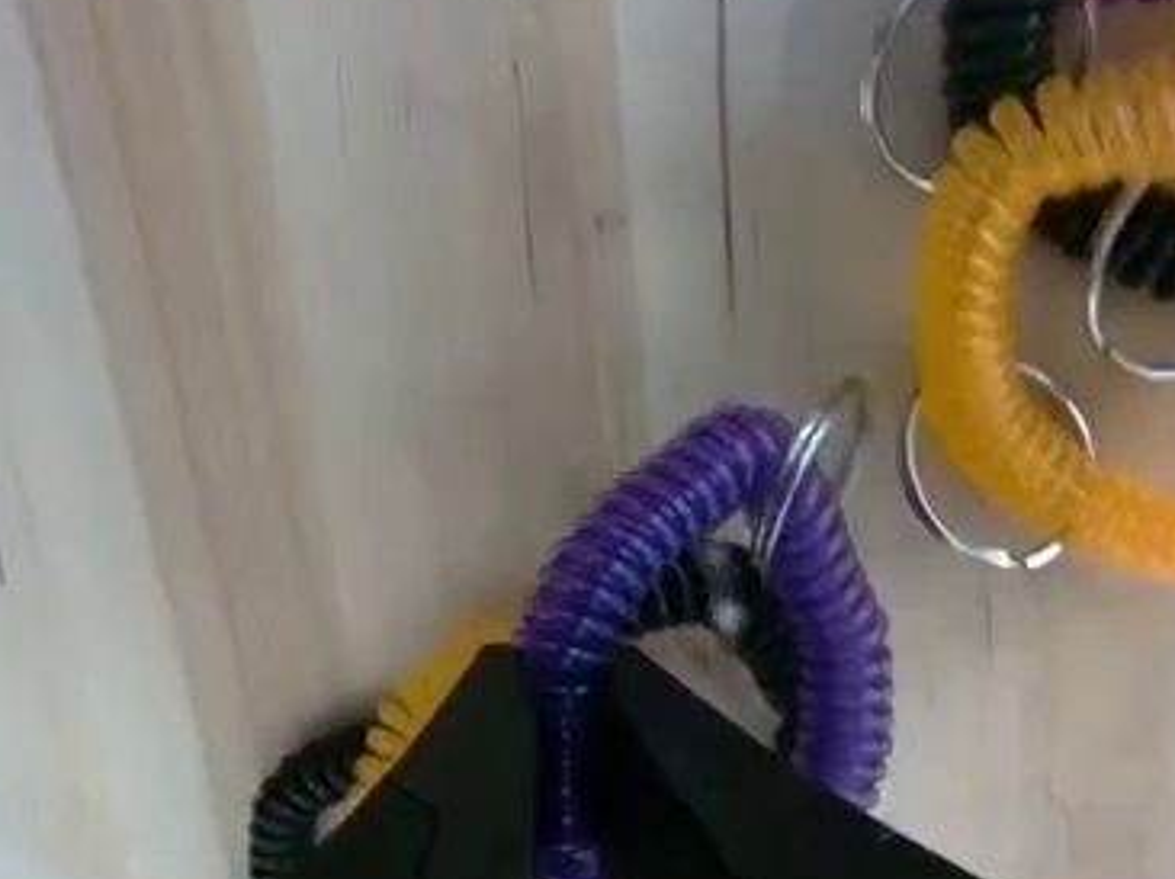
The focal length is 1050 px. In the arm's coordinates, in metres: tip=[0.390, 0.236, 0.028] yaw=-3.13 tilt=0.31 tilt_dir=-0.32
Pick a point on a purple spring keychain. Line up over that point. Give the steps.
Purple spring keychain: at (730, 466)
Going straight down, the gripper lands at: (626, 613)
Offset right in the image: about 0.013 m
Offset up in the image: about 0.023 m
Image right, in the arm's axes = (cos(yaw), sin(yaw)) = (cos(-3.13), sin(-3.13)) = (-1.000, -0.012)
Image up, in the arm's axes = (-sin(yaw), cos(yaw)) = (0.012, -1.000)
Move = offset right * image right + offset up * image up = 0.013 * (-1.000, -0.012) + 0.023 * (0.012, -1.000) = (-0.013, -0.023) m
Target = tip + move = (0.390, 0.236) + (-0.013, -0.023) = (0.377, 0.213) m
Length of the move = sqrt((-0.013)^2 + (-0.023)^2) = 0.026 m
Lined up before moving (within 0.02 m)? 0.026 >= 0.02, so no
